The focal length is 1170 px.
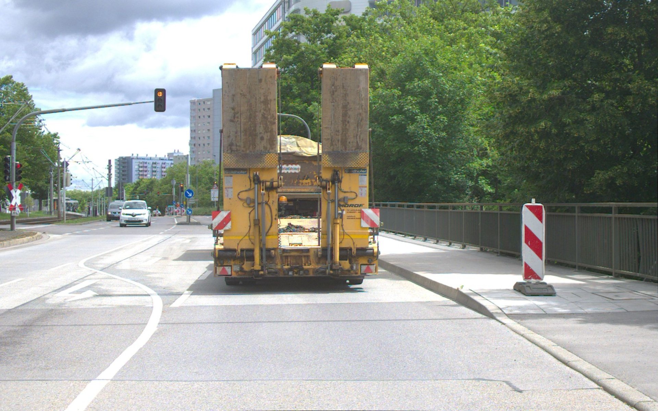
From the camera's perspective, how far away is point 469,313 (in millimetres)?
14925

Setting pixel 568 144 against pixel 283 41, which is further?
pixel 283 41

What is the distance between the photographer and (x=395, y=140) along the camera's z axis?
178 feet

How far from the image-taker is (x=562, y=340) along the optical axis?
39.3 feet

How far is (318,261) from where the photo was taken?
1802 cm

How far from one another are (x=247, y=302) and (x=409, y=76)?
38682mm

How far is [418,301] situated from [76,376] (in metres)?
7.94

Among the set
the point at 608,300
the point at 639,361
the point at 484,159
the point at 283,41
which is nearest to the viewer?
the point at 639,361

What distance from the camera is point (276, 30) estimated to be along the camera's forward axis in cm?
7339

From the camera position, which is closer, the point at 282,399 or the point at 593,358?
the point at 282,399

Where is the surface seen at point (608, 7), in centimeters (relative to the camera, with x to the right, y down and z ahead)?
(541, -370, 2261)

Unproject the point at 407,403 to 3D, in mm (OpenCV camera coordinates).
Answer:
(590, 1469, 8583)

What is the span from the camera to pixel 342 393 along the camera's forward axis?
9136 mm

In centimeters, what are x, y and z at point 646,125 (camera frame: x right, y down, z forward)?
(617, -146, 2265)

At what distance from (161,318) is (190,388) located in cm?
532

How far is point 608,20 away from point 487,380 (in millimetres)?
14423

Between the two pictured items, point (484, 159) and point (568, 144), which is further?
point (484, 159)

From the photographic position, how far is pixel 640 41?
21442 millimetres

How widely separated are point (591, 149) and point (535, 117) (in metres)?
1.74

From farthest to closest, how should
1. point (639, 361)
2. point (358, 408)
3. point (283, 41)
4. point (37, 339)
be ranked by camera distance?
point (283, 41), point (37, 339), point (639, 361), point (358, 408)

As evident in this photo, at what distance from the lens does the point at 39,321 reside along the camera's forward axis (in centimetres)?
1417

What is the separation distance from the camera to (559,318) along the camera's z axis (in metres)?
13.9

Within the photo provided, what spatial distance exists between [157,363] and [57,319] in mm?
4130
